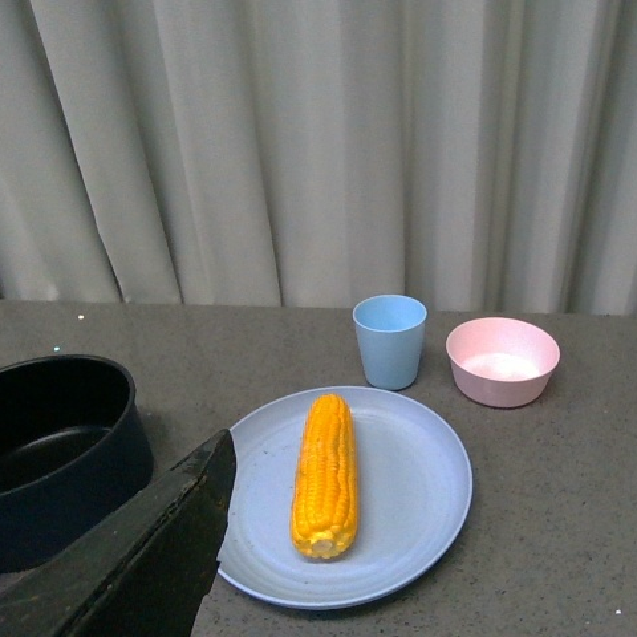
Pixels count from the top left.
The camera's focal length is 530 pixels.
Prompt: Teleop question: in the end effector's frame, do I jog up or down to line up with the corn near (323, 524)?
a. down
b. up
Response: a

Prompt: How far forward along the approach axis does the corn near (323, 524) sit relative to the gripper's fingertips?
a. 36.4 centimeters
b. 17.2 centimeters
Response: b

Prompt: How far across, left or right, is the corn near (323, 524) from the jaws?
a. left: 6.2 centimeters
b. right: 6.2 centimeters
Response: a

